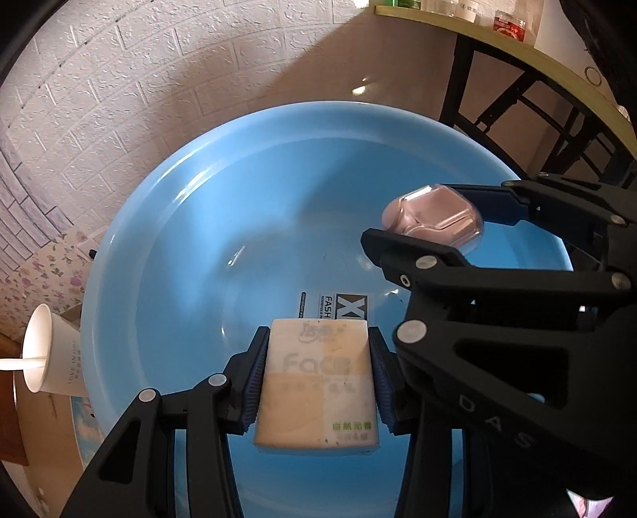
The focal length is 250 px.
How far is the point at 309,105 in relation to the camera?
0.15m

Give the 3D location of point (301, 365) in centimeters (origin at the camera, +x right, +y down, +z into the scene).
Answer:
(-0.7, 3.9, 9.5)

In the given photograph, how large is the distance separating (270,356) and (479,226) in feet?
0.36

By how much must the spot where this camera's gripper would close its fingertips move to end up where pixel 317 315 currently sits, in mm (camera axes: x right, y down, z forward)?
(0, -3, 39)

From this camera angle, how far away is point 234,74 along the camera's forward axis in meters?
0.34

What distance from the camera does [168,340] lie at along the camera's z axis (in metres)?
0.12

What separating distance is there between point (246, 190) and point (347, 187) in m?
0.08

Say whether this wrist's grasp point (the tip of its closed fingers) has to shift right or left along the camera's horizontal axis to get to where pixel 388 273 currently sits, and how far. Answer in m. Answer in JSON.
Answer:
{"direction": "right", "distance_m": 0.027}

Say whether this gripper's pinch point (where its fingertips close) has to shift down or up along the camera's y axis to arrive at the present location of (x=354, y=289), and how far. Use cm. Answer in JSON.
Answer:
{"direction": "up", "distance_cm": 2.1}

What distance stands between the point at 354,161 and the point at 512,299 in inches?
6.25

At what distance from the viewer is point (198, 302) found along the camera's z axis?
152mm

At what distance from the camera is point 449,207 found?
9.8 centimetres

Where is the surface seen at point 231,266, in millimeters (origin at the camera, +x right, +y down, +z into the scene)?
(-67, -3, 180)

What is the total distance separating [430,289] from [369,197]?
142 mm

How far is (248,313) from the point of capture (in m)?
0.17

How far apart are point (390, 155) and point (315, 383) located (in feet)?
0.52

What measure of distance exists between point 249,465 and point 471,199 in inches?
6.51

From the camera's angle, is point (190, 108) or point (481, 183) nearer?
point (481, 183)

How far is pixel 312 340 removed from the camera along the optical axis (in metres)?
0.10

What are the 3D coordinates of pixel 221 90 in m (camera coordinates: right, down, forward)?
(-0.192, -0.360, 0.364)

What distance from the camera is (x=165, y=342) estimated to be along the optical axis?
4.38 inches

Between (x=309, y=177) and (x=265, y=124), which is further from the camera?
(x=309, y=177)

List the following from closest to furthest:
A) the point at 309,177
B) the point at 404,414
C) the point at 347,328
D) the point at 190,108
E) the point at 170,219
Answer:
1. the point at 404,414
2. the point at 347,328
3. the point at 170,219
4. the point at 309,177
5. the point at 190,108

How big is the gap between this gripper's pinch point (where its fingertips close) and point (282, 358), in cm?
3.6

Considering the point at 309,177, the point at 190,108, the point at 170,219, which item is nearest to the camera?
the point at 170,219

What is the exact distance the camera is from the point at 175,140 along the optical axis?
416 mm

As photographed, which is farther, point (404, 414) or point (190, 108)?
point (190, 108)
